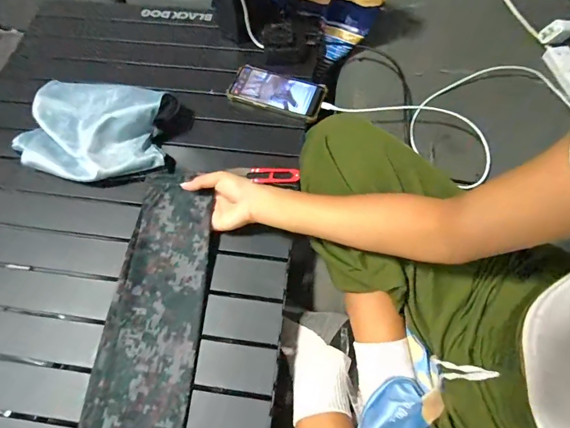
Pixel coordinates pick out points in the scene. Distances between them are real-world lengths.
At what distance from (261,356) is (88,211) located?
34.1 cm

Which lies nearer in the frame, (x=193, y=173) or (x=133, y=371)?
(x=133, y=371)

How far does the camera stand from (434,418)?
426 millimetres

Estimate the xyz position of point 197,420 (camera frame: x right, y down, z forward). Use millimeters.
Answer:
(-103, 241, 405)

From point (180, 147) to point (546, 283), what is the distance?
1.721ft

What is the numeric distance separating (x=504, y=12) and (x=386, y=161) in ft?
2.017

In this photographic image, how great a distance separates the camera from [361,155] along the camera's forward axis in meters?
0.469

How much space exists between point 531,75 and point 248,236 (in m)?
0.618

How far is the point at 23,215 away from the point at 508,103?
876 millimetres

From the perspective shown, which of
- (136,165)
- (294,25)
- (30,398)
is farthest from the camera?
(294,25)

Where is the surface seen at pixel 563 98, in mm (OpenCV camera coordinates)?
(515, -214, 666)

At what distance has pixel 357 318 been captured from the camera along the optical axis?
507mm

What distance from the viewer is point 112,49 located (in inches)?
26.93

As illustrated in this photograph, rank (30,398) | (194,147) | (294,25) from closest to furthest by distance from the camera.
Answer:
(30,398), (194,147), (294,25)

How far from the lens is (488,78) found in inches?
26.67

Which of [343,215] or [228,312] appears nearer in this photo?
[343,215]

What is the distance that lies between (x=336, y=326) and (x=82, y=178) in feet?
1.450

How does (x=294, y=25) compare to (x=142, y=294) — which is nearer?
(x=142, y=294)

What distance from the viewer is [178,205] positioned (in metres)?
0.504

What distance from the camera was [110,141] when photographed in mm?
519

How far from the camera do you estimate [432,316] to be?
44.2 centimetres

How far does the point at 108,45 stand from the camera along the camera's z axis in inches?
26.90

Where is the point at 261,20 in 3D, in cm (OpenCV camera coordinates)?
(-4.3, -35.1, 62.9)
